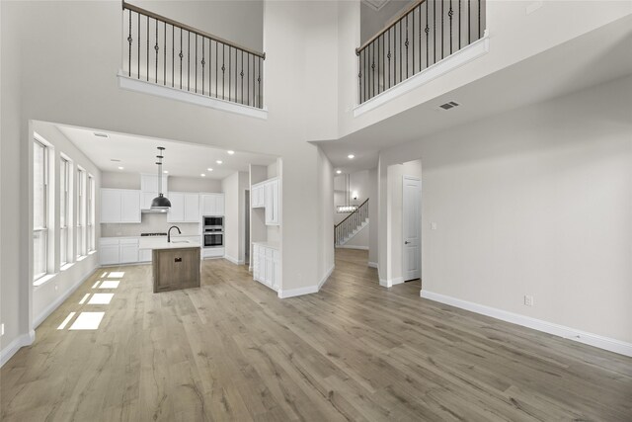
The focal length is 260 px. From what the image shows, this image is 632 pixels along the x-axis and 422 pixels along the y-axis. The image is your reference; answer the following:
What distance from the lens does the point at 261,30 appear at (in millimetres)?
6523

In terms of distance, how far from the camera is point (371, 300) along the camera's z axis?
460 centimetres

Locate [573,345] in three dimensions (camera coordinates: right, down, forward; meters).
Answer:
(2.91, 1.52, 2.96)

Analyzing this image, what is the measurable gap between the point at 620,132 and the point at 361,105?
120 inches

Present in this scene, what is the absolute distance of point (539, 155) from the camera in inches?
134

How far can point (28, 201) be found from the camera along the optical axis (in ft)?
9.66

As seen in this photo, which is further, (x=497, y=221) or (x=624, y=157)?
(x=497, y=221)

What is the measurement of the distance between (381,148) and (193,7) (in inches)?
201

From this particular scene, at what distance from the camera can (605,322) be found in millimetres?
2881

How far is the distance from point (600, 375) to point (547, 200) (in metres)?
1.91

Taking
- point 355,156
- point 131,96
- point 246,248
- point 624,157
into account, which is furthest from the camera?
point 246,248

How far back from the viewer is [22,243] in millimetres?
2904

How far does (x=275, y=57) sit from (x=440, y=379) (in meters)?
5.29

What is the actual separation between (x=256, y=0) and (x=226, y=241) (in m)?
6.99

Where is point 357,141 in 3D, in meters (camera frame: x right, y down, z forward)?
(0.82, -1.35, 5.10)

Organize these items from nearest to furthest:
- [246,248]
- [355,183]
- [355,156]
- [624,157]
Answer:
1. [624,157]
2. [355,156]
3. [246,248]
4. [355,183]

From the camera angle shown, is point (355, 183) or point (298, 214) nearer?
point (298, 214)

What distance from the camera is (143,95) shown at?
3.57 metres

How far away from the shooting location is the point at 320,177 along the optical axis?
5445 mm

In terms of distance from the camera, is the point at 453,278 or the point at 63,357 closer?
the point at 63,357

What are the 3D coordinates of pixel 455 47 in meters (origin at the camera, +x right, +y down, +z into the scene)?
(2.81, -3.28, 5.27)

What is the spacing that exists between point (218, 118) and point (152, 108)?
0.90 metres

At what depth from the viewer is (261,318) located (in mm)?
3816
